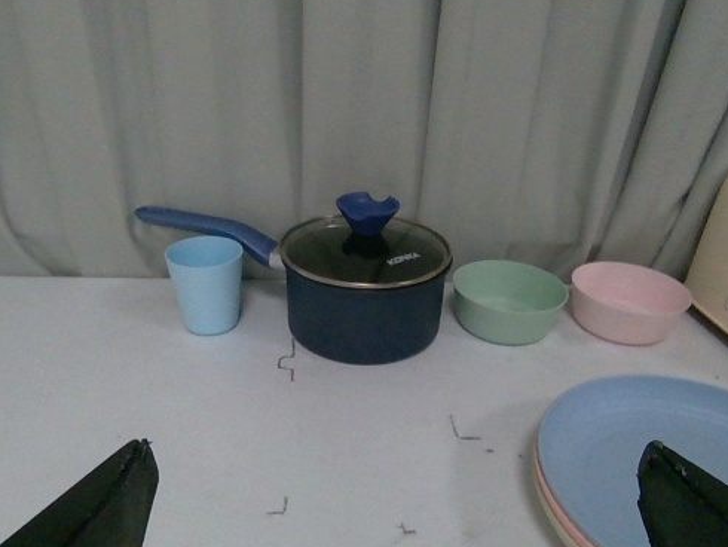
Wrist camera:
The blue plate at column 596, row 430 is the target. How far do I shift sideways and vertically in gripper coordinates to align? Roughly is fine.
right by 204 mm, then down by 242 mm
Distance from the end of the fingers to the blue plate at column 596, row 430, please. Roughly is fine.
427 mm
